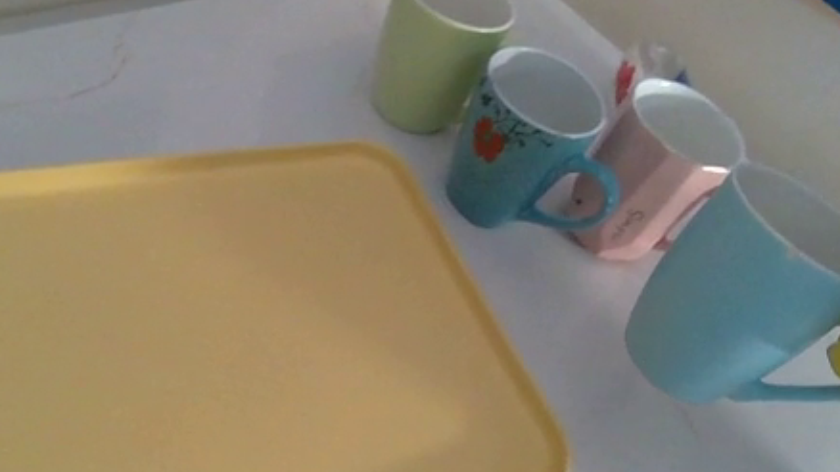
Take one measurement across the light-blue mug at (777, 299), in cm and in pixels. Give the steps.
Physical size ≈ 11.1 cm
Edge pixels: (711, 399), (836, 211)
Size in the image = sqrt((836 - 711)^2 + (399 - 211)^2) = 226 px
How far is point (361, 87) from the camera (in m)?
0.580
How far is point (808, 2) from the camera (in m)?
0.664
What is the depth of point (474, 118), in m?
0.474
